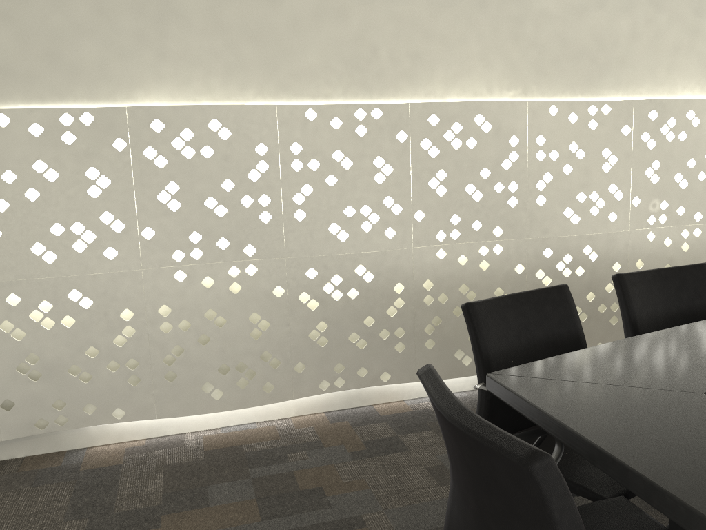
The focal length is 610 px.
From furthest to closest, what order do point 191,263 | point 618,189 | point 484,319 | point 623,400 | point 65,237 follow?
point 618,189 > point 191,263 > point 65,237 > point 484,319 > point 623,400

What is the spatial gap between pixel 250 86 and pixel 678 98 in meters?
2.21

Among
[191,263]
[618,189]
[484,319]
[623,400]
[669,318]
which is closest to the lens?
[623,400]

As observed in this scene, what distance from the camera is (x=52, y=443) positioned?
2.58 meters

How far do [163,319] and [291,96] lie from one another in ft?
3.59

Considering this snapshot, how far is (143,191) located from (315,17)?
1.04 m

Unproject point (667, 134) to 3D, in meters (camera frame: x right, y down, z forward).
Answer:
(1.60, -0.66, 3.11)

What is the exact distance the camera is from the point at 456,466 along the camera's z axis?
1.16 meters

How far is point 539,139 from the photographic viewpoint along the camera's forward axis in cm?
300

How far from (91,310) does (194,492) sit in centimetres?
84

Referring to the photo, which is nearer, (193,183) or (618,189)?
(193,183)

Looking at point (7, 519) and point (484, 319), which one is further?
point (7, 519)

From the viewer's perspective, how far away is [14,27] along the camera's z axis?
2321 mm

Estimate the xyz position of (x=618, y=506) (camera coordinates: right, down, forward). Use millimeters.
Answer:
(582, 529, 1338)

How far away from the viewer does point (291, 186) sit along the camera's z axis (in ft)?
8.65

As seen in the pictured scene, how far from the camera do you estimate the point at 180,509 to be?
6.91ft

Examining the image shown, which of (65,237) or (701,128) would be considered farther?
(701,128)

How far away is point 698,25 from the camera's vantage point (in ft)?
10.3

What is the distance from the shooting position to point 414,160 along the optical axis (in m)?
2.77

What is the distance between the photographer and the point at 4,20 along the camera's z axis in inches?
90.9

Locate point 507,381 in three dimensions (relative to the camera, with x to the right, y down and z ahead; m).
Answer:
(0.34, 0.26, 1.36)

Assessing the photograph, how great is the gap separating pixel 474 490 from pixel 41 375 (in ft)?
6.91

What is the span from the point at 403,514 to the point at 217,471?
0.77 metres
